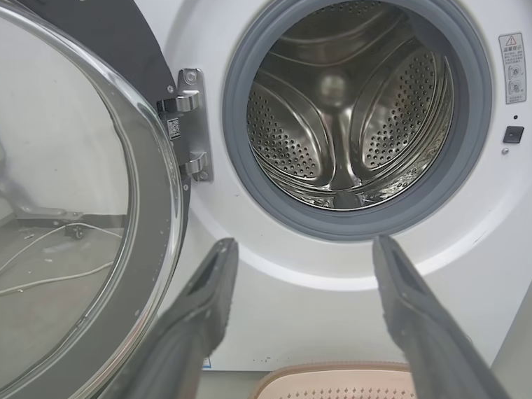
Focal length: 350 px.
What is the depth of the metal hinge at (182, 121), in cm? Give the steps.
Real size ≈ 11.6 cm
Edge pixels: (178, 75), (188, 173)
Apparent size = sqrt((188 - 178)^2 + (173 - 75)^2) = 99 px
Distance = focal length * real size / apparent size = 350 * 11.6 / 99 = 41.0 cm
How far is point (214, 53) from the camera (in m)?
0.404
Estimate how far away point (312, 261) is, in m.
0.541
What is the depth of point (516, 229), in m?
0.494
